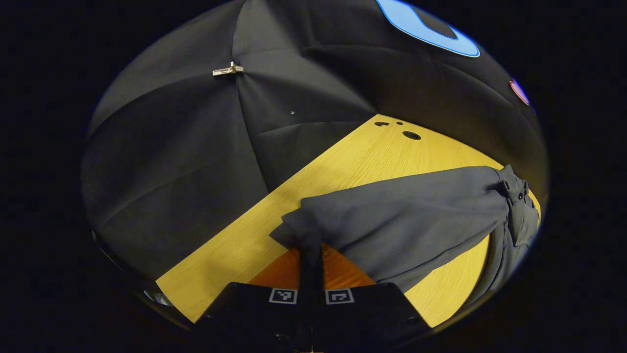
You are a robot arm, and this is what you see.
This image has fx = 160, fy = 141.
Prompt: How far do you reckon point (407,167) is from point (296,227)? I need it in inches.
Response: about 8.8 inches

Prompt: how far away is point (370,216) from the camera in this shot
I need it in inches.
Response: about 6.3 inches

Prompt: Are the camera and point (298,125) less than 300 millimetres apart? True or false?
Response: false

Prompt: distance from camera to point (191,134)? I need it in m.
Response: about 0.348 metres

